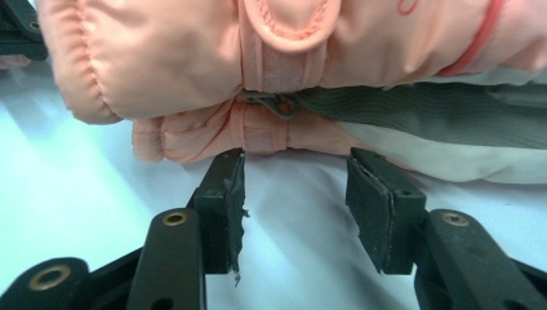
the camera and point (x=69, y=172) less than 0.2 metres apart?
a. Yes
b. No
a. Yes

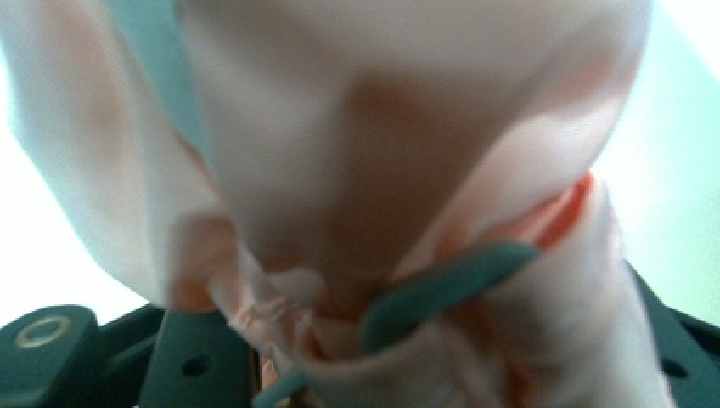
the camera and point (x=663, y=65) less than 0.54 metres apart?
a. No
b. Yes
b. Yes

